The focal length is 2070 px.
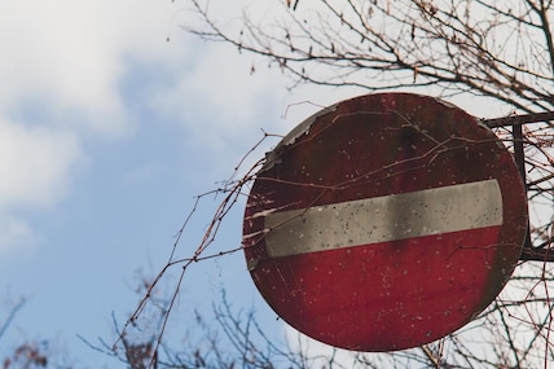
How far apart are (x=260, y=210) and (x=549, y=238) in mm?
1118

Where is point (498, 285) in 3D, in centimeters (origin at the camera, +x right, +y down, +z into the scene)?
(82, 37, 761)

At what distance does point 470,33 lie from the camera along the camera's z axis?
16500 millimetres

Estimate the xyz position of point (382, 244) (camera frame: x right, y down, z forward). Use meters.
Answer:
(0.40, 0.22, 7.78)

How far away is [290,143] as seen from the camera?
7.94 metres

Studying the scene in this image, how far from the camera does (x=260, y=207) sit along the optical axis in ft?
26.2

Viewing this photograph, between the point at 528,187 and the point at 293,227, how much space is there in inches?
38.3

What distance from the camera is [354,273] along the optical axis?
7.82 m

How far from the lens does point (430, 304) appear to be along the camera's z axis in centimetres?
772

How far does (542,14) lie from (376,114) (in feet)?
31.7

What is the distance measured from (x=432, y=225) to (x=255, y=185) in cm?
75

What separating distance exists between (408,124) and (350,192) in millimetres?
357

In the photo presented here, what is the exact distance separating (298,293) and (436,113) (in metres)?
0.87

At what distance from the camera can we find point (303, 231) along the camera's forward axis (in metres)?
7.92

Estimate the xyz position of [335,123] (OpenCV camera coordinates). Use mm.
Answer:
(224, -231, 7853)

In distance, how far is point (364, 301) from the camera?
781 centimetres

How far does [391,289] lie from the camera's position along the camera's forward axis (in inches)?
306

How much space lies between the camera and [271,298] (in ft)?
26.2
